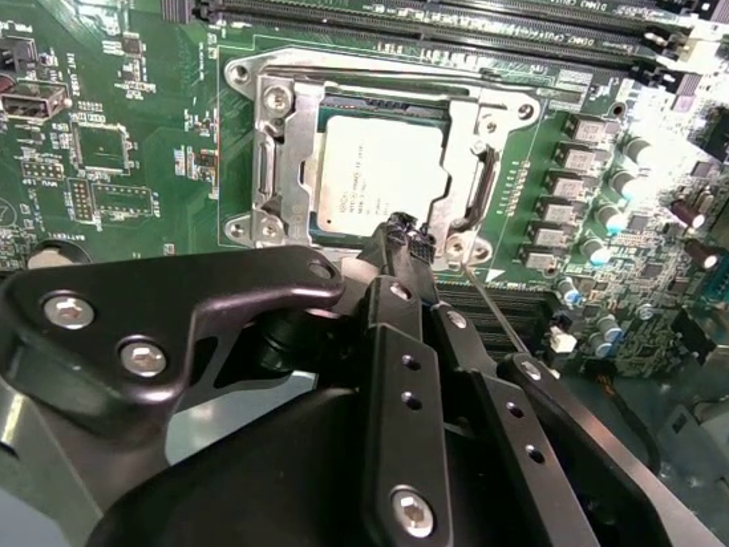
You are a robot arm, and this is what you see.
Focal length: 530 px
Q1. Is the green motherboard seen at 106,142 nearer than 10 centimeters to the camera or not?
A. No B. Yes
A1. A

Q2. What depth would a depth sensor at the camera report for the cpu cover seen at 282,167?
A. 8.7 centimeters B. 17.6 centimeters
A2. B

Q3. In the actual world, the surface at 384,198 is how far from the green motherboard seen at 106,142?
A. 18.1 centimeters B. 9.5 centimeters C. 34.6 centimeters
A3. B

